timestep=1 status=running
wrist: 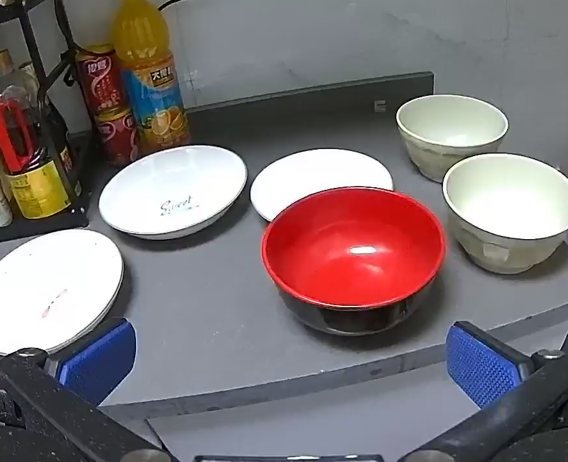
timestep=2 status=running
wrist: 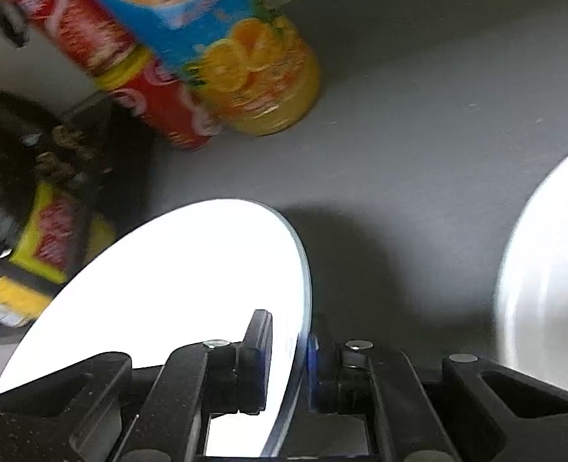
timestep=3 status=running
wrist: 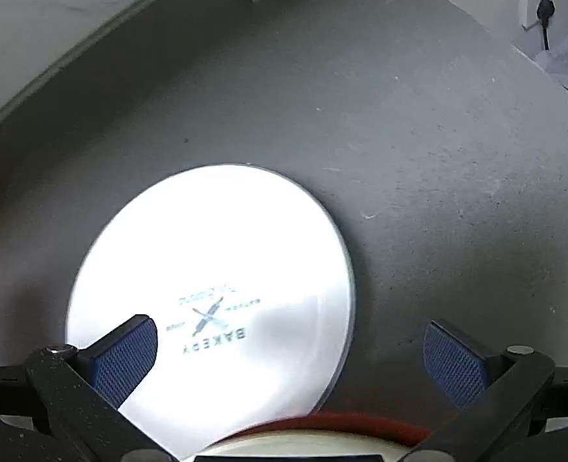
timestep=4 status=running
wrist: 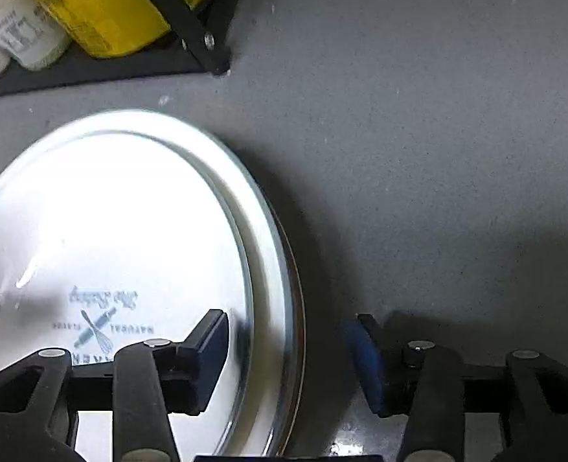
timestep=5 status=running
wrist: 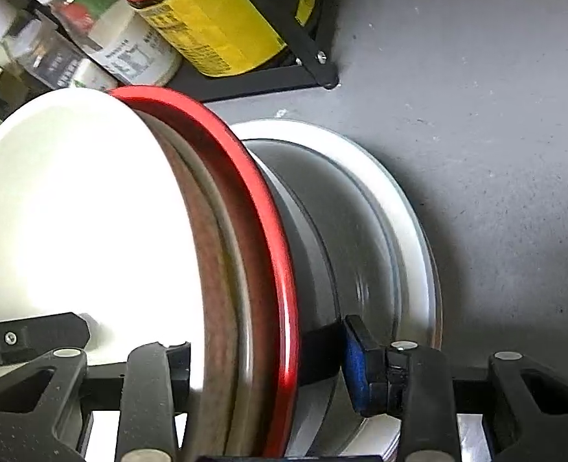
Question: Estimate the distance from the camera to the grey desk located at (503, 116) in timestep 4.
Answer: about 0.196m

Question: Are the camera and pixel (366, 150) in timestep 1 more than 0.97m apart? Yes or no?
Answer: no

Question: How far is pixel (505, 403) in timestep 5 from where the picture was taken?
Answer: about 0.073m

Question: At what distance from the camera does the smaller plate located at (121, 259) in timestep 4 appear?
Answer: about 0.193m

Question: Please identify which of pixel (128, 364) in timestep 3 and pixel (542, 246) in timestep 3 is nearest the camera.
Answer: pixel (128, 364) in timestep 3

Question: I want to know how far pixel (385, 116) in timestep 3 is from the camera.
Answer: about 0.294m

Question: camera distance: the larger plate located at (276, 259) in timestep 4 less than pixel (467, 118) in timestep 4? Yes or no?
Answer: yes

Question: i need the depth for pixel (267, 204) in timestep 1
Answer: about 0.588m

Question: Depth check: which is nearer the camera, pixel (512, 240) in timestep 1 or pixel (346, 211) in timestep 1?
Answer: pixel (512, 240) in timestep 1

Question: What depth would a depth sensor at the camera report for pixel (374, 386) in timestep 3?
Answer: about 0.228m

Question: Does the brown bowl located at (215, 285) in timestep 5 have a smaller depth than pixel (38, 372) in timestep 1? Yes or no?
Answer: no

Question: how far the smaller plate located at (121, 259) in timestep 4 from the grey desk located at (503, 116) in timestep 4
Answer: about 0.178m

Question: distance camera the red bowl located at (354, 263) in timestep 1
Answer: about 0.487m

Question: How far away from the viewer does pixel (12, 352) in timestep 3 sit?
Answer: about 0.320m

